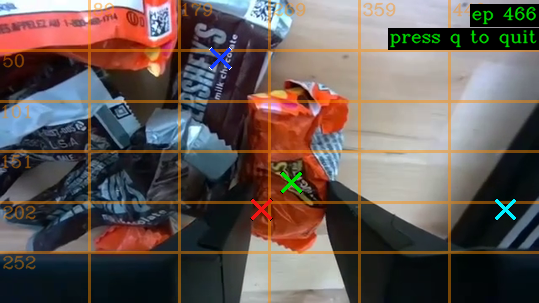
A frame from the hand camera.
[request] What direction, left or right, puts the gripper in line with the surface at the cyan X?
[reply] right
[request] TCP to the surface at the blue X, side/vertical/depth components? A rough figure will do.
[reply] left 2 cm, up 5 cm and back 2 cm
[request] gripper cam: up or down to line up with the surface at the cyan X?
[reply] down
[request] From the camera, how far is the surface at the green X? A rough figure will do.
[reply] 9 cm
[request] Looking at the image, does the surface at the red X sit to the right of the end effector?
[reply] nope
